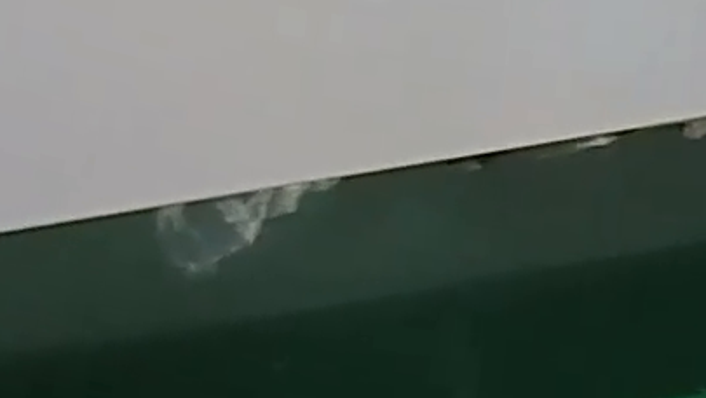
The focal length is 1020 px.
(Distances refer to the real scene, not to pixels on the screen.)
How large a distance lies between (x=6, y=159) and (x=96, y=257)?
580 mm

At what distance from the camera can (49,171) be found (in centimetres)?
18.9

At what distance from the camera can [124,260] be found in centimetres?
75.3

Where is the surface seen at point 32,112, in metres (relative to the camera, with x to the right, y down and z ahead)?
(-0.055, -0.015, 0.182)

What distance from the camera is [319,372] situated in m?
0.678

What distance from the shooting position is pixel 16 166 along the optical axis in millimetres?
188

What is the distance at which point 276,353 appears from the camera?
664 mm

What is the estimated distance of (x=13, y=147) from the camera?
18.6 centimetres

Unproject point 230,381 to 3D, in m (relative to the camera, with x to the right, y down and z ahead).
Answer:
(-0.076, 0.115, 0.653)

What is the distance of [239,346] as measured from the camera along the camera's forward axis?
655 mm

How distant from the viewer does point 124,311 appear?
2.490 feet

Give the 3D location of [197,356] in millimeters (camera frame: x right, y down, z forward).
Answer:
(-95, 98, 643)

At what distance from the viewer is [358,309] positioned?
2.236 ft
